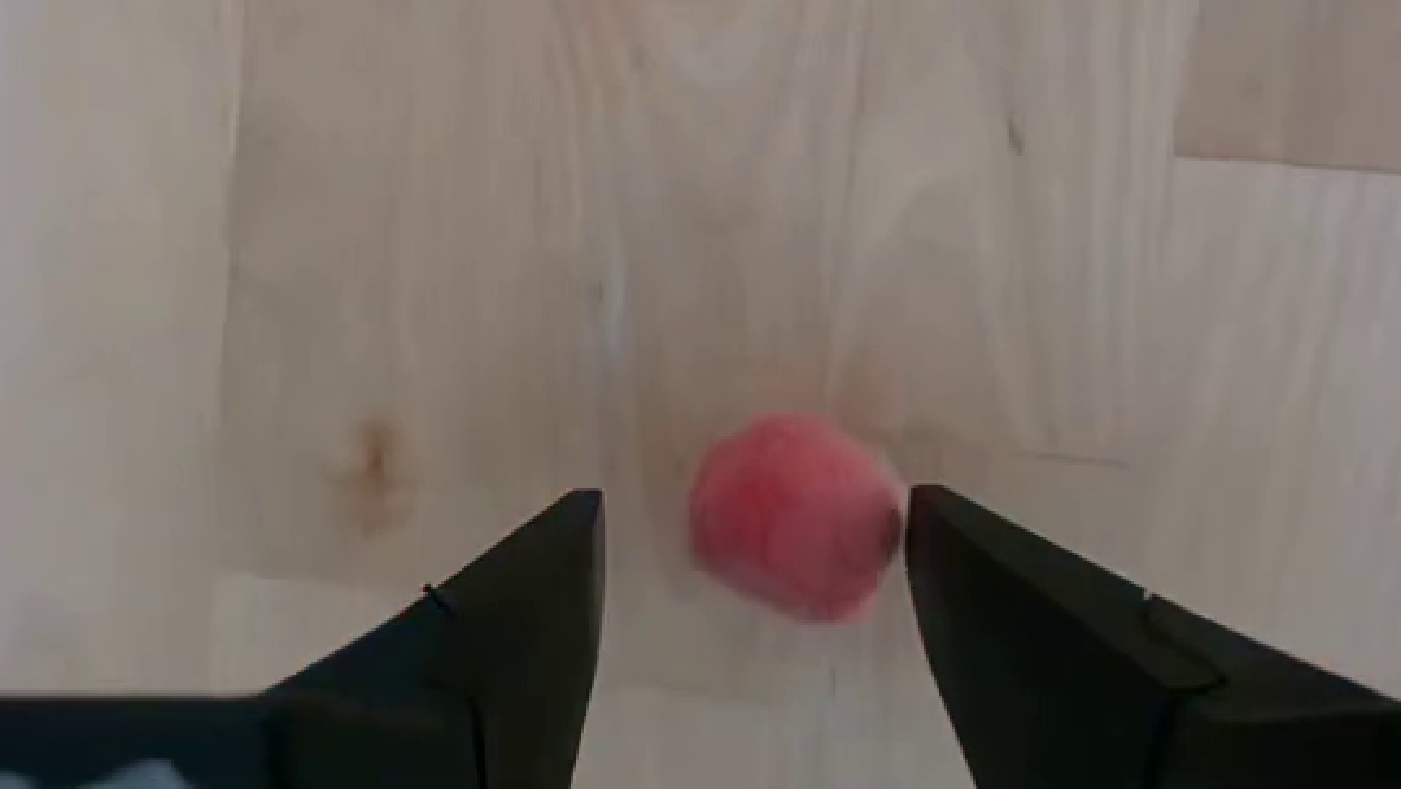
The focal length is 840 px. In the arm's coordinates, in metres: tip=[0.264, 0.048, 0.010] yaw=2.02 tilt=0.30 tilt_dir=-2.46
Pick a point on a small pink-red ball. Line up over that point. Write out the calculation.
Small pink-red ball: at (797, 517)
Where the gripper would land: (752, 505)
Error right in the image ≈ 0.007 m
Error up in the image ≈ -0.002 m
Image right, in the arm's axes = (cos(yaw), sin(yaw)) = (cos(2.02), sin(2.02)) = (-0.434, 0.901)
Image up, in the arm's axes = (-sin(yaw), cos(yaw)) = (-0.901, -0.434)
Move = error right × image right + error up × image up = 0.007 × (-0.434, 0.901) + (-0.002) × (-0.901, -0.434) = (-0.001, 0.007) m
Target = tip + move = (0.264, 0.048) + (-0.001, 0.007) = (0.263, 0.055) m
Length of the move = √((-0.001)² + 0.007²) = 0.007 m
Lined up before the move (within 0.02 m)? 0.007 < 0.02, so yes
